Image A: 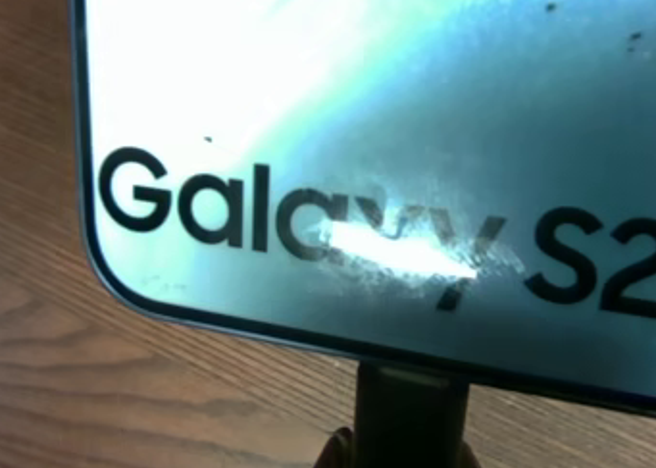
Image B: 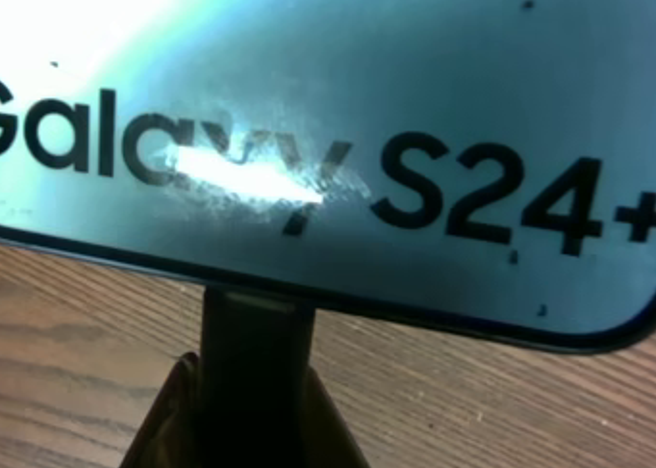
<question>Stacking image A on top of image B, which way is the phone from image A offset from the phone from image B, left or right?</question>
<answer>right</answer>
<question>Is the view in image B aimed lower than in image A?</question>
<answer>yes</answer>
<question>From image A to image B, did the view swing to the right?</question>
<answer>yes</answer>
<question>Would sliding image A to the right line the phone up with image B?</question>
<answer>no</answer>
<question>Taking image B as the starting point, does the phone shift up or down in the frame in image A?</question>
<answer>down</answer>
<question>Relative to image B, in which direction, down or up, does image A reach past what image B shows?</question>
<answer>up</answer>
